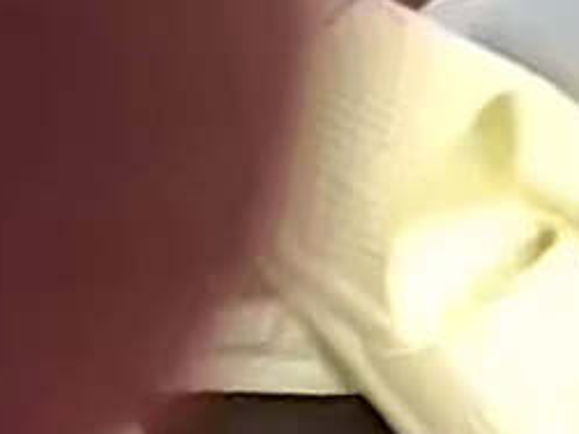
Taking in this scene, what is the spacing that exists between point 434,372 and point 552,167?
0.19 meters

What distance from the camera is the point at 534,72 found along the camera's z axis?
0.66 metres

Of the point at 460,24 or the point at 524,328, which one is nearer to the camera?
the point at 524,328

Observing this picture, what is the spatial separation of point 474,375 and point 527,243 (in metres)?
0.06

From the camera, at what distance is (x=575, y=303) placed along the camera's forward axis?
511 millimetres

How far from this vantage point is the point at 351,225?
0.49m

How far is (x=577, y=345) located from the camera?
50.7 centimetres

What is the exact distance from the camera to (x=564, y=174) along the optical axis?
0.63m

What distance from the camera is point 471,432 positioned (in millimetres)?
487

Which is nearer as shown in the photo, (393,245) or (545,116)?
(393,245)

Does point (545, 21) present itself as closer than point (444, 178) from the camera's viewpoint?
No

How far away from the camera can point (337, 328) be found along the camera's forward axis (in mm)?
514

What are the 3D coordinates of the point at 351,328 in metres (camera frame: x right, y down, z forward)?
(0.024, 0.044, 0.506)

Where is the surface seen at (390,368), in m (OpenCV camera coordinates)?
(0.039, 0.058, 0.496)

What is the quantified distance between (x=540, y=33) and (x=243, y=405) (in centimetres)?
27.1

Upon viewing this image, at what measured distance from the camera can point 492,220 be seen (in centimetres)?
49.8

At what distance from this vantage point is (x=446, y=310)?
49.0cm

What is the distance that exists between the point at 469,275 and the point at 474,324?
0.02 m

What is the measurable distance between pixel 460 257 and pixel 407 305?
29 millimetres

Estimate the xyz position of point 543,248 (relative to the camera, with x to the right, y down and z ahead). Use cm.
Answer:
(10.1, 1.2, 51.5)

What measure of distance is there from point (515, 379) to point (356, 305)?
0.07 m
